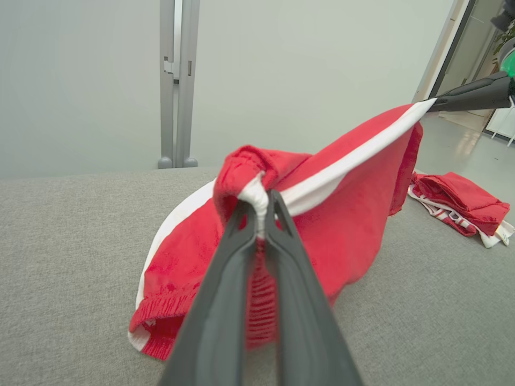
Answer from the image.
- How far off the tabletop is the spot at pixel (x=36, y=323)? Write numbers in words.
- Zero millimetres
